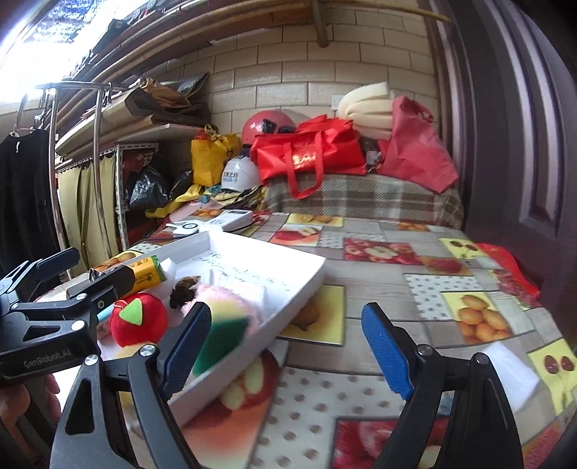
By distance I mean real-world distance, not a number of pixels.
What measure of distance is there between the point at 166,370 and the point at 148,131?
96.7cm

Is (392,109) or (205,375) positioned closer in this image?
(205,375)

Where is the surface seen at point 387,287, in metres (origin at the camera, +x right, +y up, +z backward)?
(0.152, -0.065, -0.307)

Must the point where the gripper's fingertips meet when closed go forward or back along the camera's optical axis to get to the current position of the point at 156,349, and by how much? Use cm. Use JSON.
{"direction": "back", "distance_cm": 6.0}

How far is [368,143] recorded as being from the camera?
31.77 inches

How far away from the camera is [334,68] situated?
836 mm

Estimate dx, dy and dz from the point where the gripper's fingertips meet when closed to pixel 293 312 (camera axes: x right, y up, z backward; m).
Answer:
(0.007, -0.040, -0.114)

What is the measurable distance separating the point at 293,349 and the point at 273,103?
1129mm

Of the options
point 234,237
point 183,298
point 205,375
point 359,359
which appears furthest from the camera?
point 234,237

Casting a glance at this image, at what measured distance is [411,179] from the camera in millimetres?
637

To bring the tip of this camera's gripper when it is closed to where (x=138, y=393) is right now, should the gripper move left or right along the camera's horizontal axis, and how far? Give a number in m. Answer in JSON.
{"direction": "left", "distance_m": 0.048}

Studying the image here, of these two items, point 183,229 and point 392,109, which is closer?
point 183,229

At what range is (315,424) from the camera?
0.417 ft

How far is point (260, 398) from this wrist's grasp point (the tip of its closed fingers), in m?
0.10

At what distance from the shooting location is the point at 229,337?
16.8cm

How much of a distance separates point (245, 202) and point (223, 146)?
0.31 metres

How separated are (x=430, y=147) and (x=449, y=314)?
23.50 inches

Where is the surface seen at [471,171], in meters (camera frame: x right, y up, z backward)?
(0.670, 0.263, -0.565)

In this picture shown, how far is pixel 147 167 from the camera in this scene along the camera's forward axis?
0.93 m

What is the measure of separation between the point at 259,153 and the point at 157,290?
2.169 ft

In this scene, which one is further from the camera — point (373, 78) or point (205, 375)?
point (373, 78)

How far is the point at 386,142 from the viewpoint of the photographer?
29.38 inches

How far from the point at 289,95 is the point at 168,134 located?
2.036ft

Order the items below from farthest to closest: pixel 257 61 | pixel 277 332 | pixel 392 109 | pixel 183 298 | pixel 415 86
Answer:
1. pixel 257 61
2. pixel 415 86
3. pixel 392 109
4. pixel 183 298
5. pixel 277 332

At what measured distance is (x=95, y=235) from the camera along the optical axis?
0.99 m

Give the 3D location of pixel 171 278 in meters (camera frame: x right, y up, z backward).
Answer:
(-0.145, -0.043, -0.253)

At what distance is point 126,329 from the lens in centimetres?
15.8
